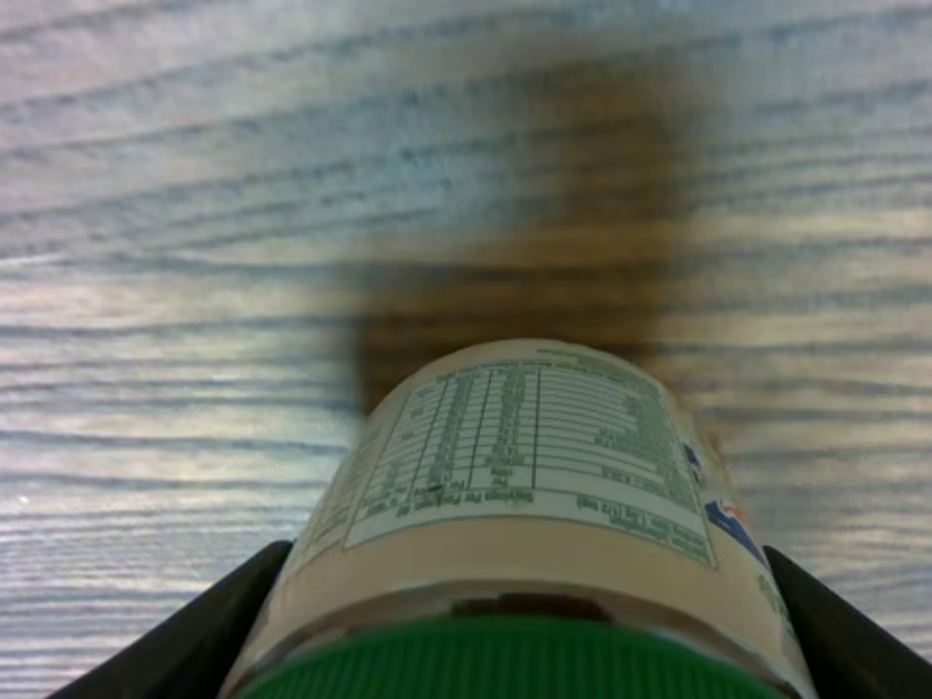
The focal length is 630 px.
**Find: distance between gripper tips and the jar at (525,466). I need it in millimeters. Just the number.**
30

